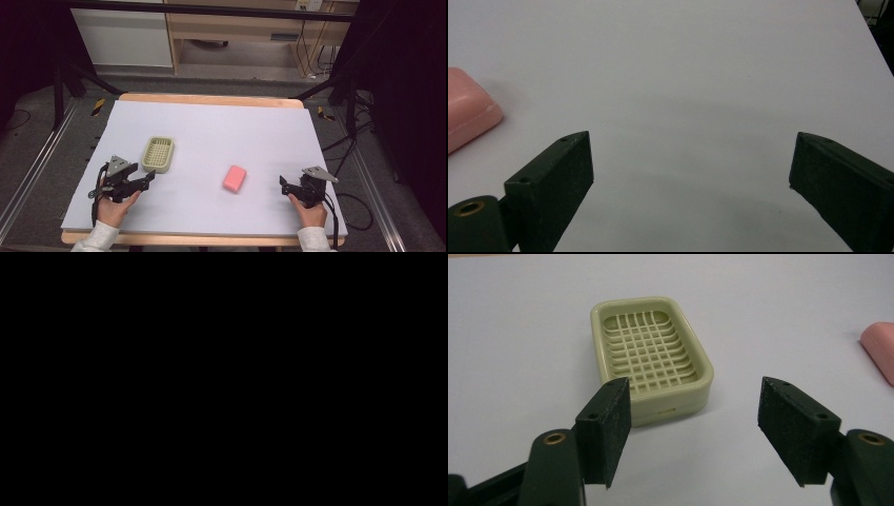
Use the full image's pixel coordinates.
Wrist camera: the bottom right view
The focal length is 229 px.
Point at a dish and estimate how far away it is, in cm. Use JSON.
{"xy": [651, 357], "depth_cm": 20.2}
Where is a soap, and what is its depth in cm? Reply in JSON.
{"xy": [881, 351], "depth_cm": 23.5}
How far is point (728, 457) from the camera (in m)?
0.166
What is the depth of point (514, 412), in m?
0.175
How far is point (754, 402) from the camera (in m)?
0.199
